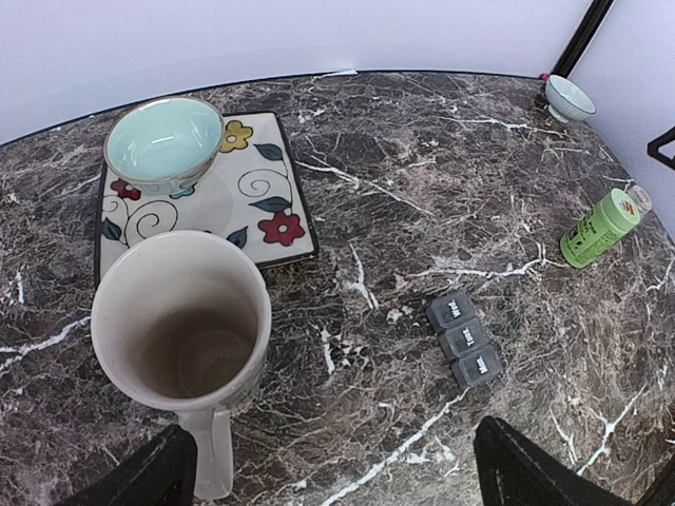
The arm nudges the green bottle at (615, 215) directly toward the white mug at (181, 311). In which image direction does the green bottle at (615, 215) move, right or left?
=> left
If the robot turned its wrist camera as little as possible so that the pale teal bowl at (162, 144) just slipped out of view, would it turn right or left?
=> right
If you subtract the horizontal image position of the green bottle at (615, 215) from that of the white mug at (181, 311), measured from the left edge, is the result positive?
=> no
